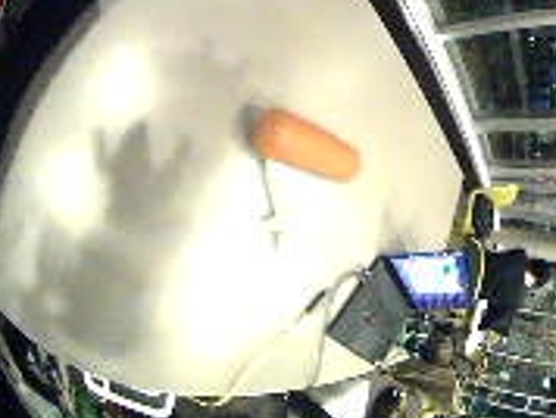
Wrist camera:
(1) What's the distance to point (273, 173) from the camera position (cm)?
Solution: approx. 39.7 cm
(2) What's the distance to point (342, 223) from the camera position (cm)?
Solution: approx. 51.9 cm
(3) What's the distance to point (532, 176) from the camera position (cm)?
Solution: approx. 181.0 cm
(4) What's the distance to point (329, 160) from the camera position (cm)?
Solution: approx. 37.5 cm
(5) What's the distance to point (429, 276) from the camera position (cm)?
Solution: approx. 55.5 cm
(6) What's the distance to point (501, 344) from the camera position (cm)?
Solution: approx. 307.9 cm
